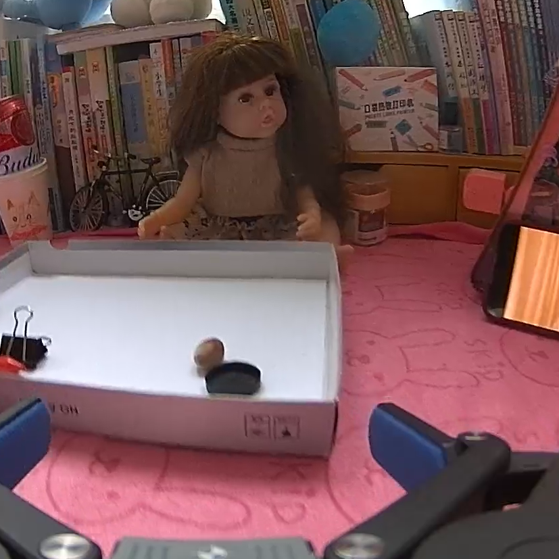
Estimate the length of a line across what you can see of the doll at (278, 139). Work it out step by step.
True span ≈ 17.7 cm
Edges: (170, 135), (342, 142)
Apparent span = √((342 - 170)² + (142 - 135)²) = 172 px
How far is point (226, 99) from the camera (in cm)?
45.2
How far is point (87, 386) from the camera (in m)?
0.249
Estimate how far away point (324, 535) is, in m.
0.195
